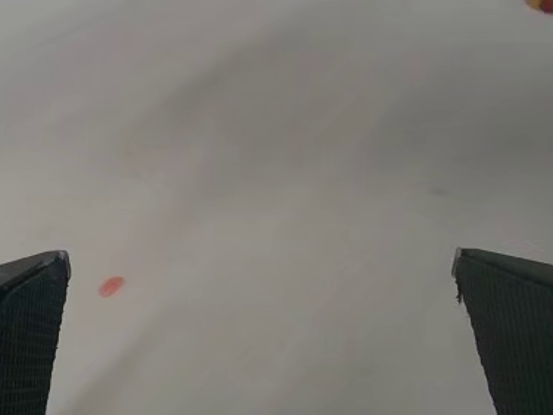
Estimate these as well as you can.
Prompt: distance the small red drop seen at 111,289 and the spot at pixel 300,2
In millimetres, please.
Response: Close to 243mm.

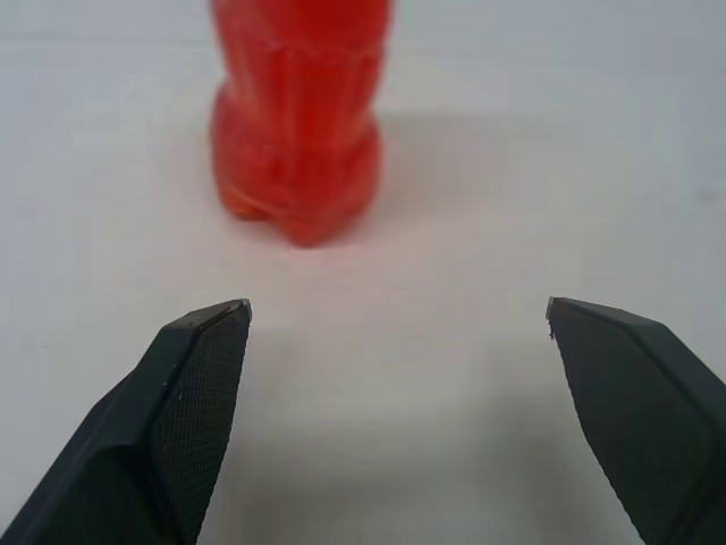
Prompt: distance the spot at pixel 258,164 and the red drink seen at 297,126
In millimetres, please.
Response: Close to 22mm.

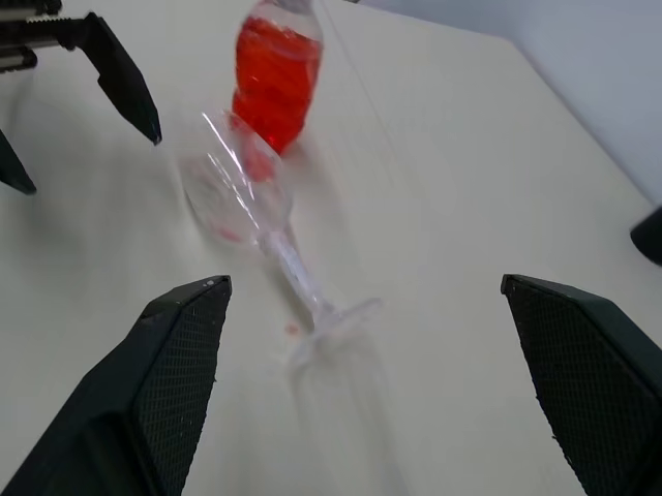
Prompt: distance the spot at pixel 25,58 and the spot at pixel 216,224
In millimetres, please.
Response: Close to 147mm.

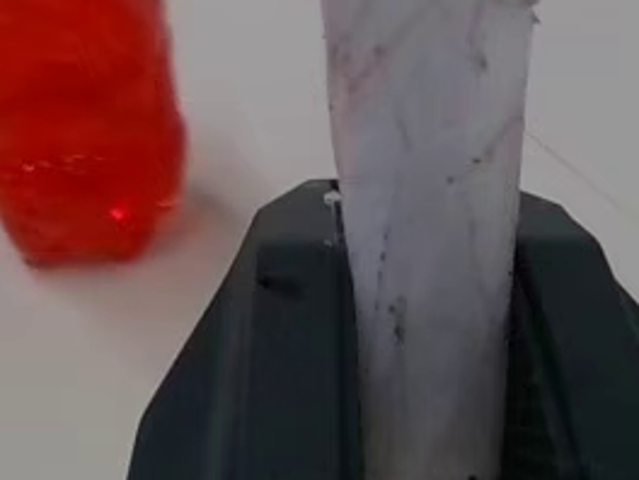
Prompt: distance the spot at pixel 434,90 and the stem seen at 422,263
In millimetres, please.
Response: Close to 13mm.

